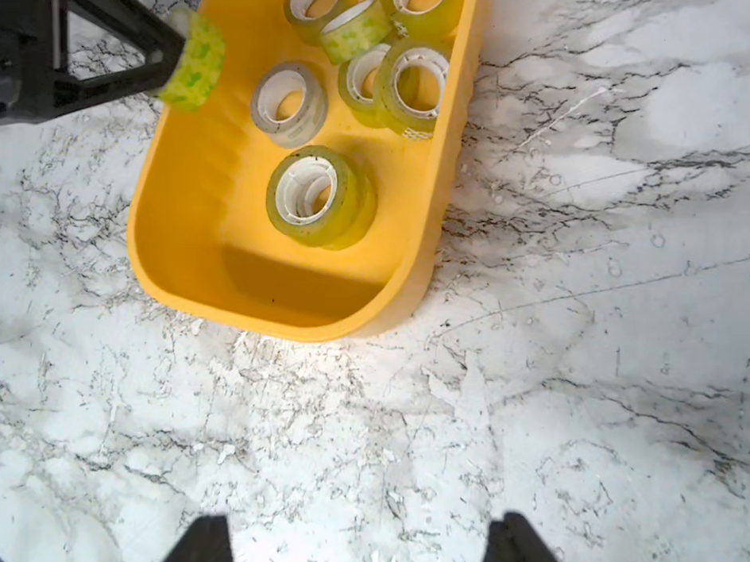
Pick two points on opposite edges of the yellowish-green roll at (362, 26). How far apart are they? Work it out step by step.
Real size ≈ 4.0 cm
Edges: (324, 48), (386, 13)
Apparent size = √((386 - 324)² + (48 - 13)²) = 71 px
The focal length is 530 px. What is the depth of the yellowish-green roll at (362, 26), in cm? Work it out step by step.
Depth = focal length · real size / apparent size = 530 · 4.0 / 71 = 29.9 cm
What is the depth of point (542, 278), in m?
0.262
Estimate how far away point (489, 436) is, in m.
0.250
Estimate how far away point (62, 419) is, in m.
0.349
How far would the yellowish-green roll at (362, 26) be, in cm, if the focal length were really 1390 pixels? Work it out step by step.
Depth = focal length · real size / apparent size = 1390 · 4.0 / 71 = 78.3 cm
